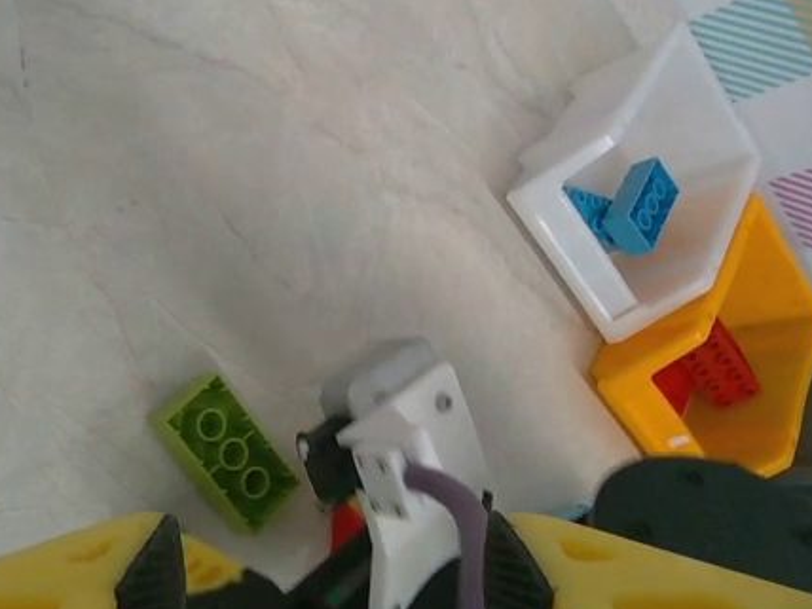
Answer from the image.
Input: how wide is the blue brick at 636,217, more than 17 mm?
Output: Yes
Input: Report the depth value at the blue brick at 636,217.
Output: Looks like 0.468 m.
